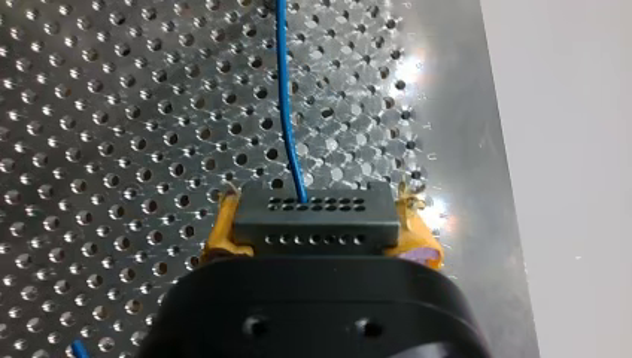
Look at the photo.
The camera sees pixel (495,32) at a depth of 302 millimetres.
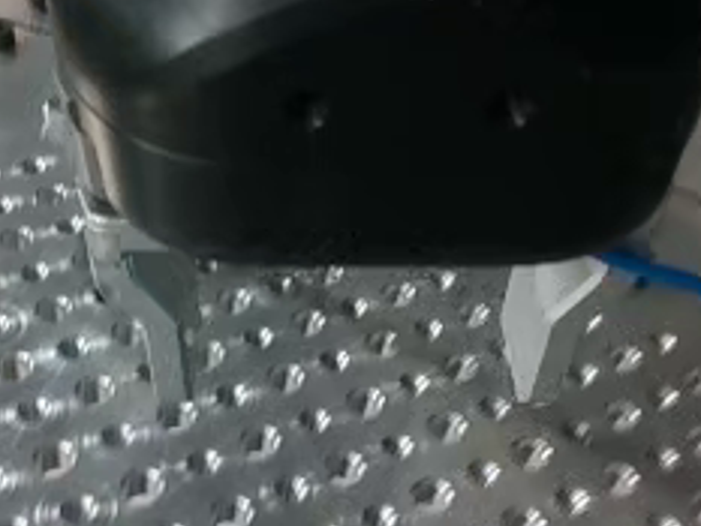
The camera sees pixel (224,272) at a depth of 241 millimetres.
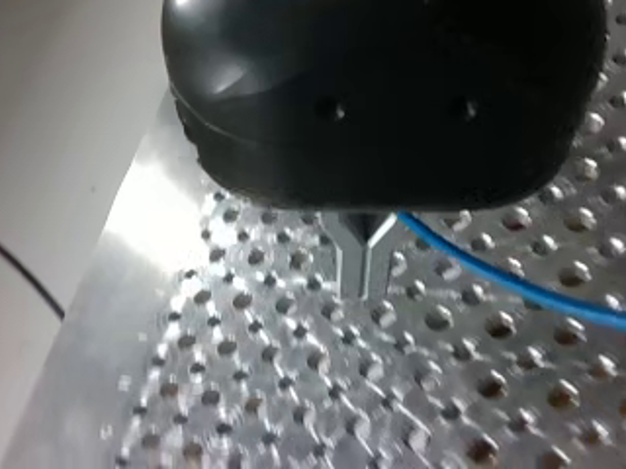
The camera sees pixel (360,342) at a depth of 210 millimetres.
